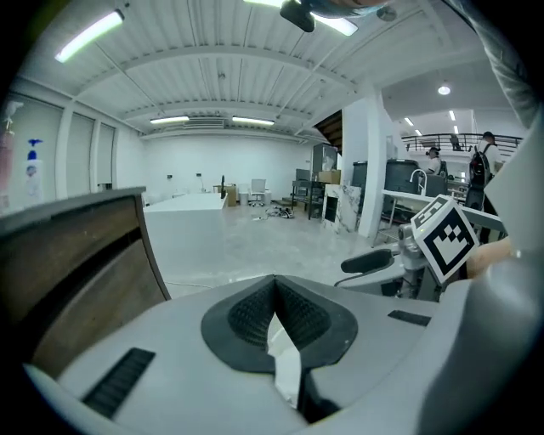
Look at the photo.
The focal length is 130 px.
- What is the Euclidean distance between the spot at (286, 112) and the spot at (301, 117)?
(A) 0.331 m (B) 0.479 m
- B
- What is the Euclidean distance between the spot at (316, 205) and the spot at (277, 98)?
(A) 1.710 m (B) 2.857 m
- B
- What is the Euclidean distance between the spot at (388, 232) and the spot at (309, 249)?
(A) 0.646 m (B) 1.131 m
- B
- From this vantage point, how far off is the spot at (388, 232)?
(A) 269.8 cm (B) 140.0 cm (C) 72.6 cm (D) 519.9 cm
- B
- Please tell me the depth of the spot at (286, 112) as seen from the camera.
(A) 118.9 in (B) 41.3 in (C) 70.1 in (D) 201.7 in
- A
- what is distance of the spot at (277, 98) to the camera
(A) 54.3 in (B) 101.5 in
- B
